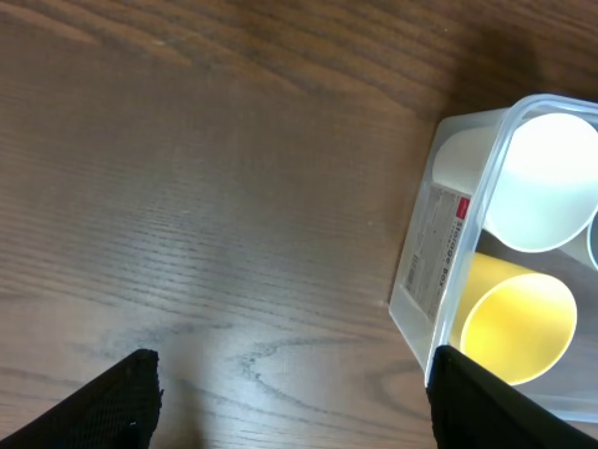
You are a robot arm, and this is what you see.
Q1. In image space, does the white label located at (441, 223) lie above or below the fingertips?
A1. Above

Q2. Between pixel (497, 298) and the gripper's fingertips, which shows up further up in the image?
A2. Pixel (497, 298)

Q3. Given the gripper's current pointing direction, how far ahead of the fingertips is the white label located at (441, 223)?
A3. Approximately 159 mm

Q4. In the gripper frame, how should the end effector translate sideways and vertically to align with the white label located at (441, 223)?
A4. Right 99 mm, down 39 mm

